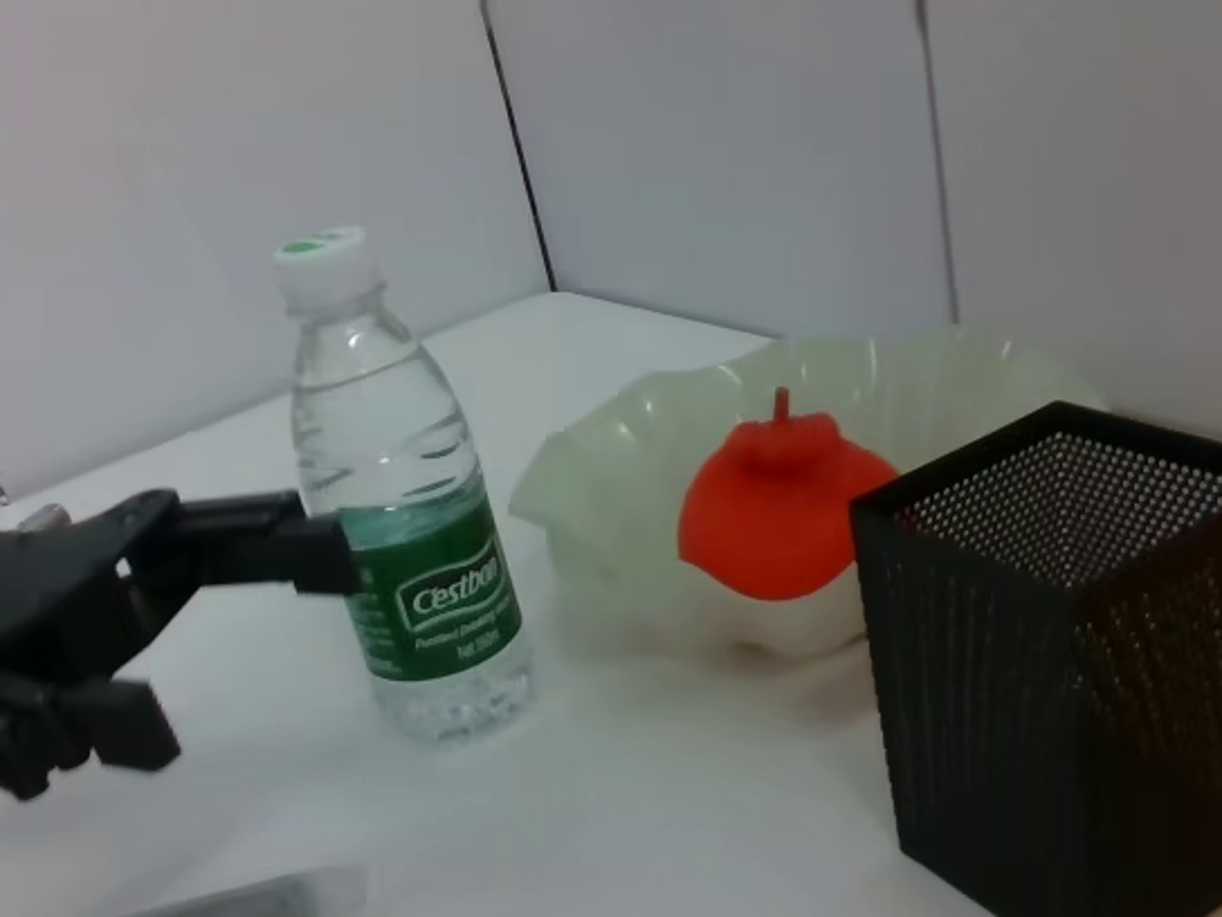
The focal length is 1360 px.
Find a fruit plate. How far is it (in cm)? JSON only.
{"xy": [603, 484], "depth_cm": 56.5}
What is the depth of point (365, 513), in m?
0.445
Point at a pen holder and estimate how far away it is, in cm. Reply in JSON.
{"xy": [1072, 754], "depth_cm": 29.8}
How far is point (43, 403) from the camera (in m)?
0.840
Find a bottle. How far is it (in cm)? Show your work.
Location: (389, 461)
Endpoints: (316, 234), (470, 737)
Size in the image = √((470 - 316)² + (737 - 234)²) = 526 px
Physical size ≈ 18.0 cm
Distance from the camera = focal length × physical size / size in the image = 1360 × 18.0 / 526 = 46.5 cm
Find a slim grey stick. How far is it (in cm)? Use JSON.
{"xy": [304, 897], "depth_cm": 41.6}
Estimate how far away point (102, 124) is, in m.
0.806
